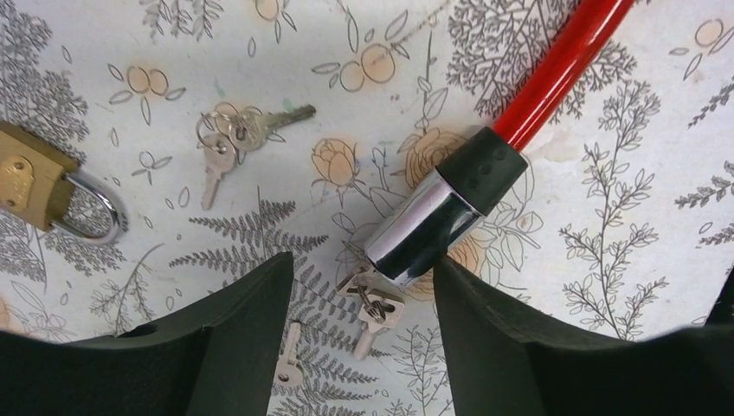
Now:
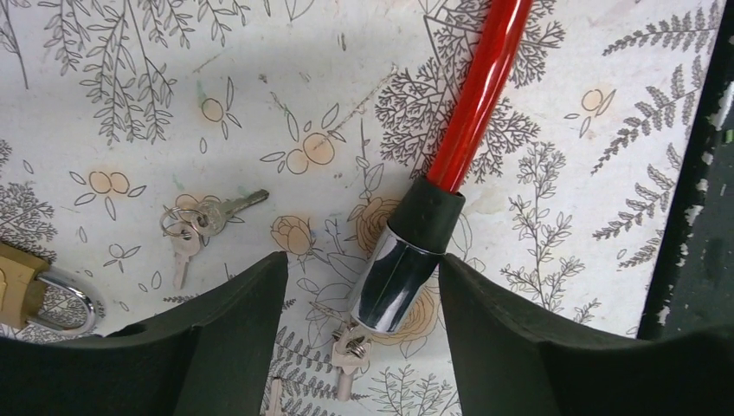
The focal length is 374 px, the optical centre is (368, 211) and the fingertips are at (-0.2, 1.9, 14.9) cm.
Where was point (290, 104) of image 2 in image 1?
[353, 7]
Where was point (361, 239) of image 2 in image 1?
[409, 175]
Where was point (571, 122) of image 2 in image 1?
[677, 59]
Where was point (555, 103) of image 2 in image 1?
[661, 33]
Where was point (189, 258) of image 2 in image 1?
[221, 176]
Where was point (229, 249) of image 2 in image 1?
[265, 170]
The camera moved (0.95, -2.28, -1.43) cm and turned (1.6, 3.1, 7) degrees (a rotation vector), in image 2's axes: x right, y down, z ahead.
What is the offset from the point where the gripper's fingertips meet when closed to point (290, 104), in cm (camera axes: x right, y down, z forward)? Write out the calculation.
In image 1: (353, 7)
Lens distortion: small
With the camera's turn undone = (353, 7) rotated by (-1.6, -3.1, -7) degrees = (309, 24)
Parallax in y = 24 - 104 = -80 px
Pixels from centre = 24 - 211 = -187 px
Depth = (focal length × move down - pixels from centre × move ahead) / parallax = (374 × (-2.28) - (-187) × (-1.43)) / (-80) = (-852.72 - 267.41) / (-80) = -1120.13 / (-80) = 14.0 cm
Right of the camera = (x - centre x) × depth / focal length = (290 - 368) × 14.0 / 374 = -2.9 cm
Down from the camera = (y - centre y) × depth / focal length = (104 - 211) × 14.0 / 374 = -4.0 cm
From the fingertips = (right, down, depth) - fingertips = (-2.9, -4.0, 14.0) - (-0.2, 1.9, 14.9) = (-2.7, -5.9, -0.9) cm
Would closing now pinch that exact spot? no
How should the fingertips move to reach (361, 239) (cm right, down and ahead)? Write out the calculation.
In image 1: (409, 175)
Lens distortion: small
With the camera's turn undone = (409, 175) rotated by (-1.6, -3.1, -7) degrees = (385, 182)
Parallax in y = 182 - 239 = -57 px
Pixels from centre = 182 - 211 = -29 px
Depth = (focal length × move down - pixels from centre × move ahead) / parallax = (374 × (-2.28) - (-29) × (-1.43)) / (-57) = (-852.72 - 41.47) / (-57) = -894.19 / (-57) = 15.7 cm
Right of the camera = (x - centre x) × depth / focal length = (361 - 368) × 15.7 / 374 = -0.3 cm
Down from the camera = (y - centre y) × depth / focal length = (239 - 211) × 15.7 / 374 = 1.2 cm
From the fingertips = (right, down, depth) - fingertips = (-0.3, 1.2, 15.7) - (-0.2, 1.9, 14.9) = (-0.1, -0.7, 0.8) cm
Would closing now pinch that exact spot? maybe
